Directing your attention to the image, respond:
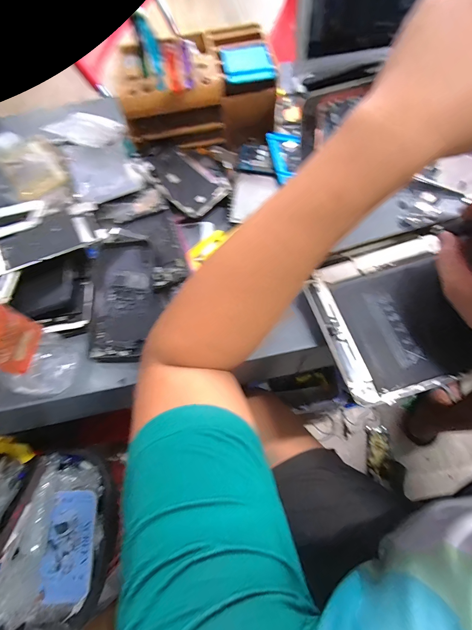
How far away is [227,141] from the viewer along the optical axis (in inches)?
17.15

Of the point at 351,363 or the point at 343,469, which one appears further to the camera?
the point at 343,469

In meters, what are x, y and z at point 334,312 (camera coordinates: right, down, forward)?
(0.109, -0.003, 0.324)

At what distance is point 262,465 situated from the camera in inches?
8.24

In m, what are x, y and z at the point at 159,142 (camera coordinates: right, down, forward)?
(-0.111, -0.249, 0.422)

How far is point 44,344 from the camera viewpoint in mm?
333

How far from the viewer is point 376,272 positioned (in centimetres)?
33.9

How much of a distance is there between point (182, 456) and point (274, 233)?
158 millimetres

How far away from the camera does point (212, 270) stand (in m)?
0.215

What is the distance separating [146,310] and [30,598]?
0.601 metres

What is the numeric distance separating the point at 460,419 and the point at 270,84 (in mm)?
825

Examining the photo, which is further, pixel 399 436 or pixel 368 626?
pixel 399 436

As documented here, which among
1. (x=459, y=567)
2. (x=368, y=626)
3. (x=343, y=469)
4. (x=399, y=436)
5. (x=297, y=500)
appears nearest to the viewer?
(x=368, y=626)

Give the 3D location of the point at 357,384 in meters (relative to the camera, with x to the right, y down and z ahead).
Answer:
(0.121, 0.069, 0.291)

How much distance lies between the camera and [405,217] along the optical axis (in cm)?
38.7

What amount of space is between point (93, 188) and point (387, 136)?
36.7cm

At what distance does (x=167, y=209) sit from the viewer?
0.396 m

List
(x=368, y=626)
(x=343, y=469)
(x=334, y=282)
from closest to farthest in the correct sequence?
(x=368, y=626) < (x=334, y=282) < (x=343, y=469)

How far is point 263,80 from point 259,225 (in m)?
0.293

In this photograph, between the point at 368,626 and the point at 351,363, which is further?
the point at 351,363

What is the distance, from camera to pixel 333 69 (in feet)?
1.565

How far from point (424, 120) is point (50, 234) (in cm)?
37.8

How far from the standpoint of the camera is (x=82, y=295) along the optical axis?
1.166ft
